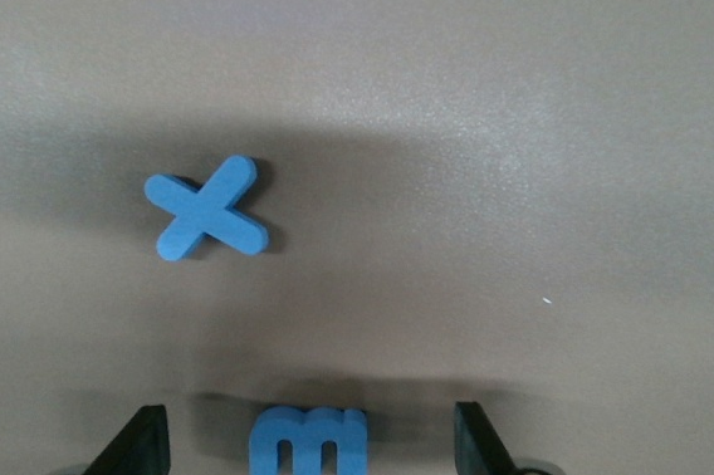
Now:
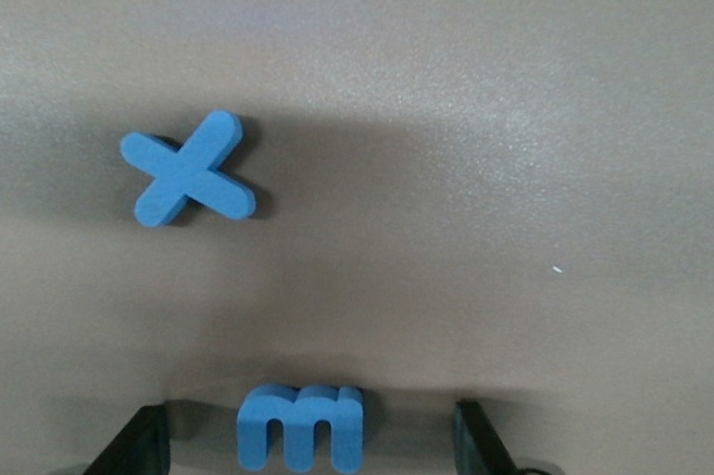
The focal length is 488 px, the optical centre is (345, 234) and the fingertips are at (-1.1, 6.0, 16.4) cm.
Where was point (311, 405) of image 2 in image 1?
[319, 427]
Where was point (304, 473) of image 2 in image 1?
out of view
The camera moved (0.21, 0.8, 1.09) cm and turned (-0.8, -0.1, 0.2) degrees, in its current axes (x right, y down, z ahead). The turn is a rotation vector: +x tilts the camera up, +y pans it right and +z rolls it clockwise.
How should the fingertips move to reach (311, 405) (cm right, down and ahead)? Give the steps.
In image 1: (319, 427)
Lens distortion: small
Corrected for the turn = (319, 427) rotated by (0.8, 0.1, -0.2) degrees = (321, 419)
Shift in y = 419 - 405 = 14 px
Pixels from centre = 419 - 234 = 185 px
Depth = (focal length * move down - pixels from centre * move ahead) / shift = (488 * 0.8 - 185 * 1.09) / 14 = (390.4 - 201.65) / 14 = 188.75 / 14 = 13.5 cm
Right of the camera = (x - centre x) * depth / focal length = (311 - 345) * 13.5 / 488 = -0.9 cm
Down from the camera = (y - centre y) * depth / focal length = (405 - 234) * 13.5 / 488 = 4.7 cm
Offset = (right, down, depth) - fingertips = (-0.9, 4.7, 13.5) - (-1.1, 6.0, 16.4) = (0.2, -1.3, -2.9) cm
Between the fingers? maybe
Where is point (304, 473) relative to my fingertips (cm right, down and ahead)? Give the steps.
In image 1: out of view, so can't triangulate
Depth by eye ≈ 14.9 cm
Right of the camera = (x - centre x) * depth / focal length = (304 - 345) * 14.9 / 488 = -1.3 cm
Down from the camera = (y - centre y) * depth / focal length = (473 - 234) * 14.9 / 488 = 7.3 cm
Offset = (right, down, depth) - fingertips = (-1.3, 7.3, 14.9) - (-1.1, 6.0, 16.4) = (-0.2, 1.3, -1.5) cm
Between the fingers? maybe
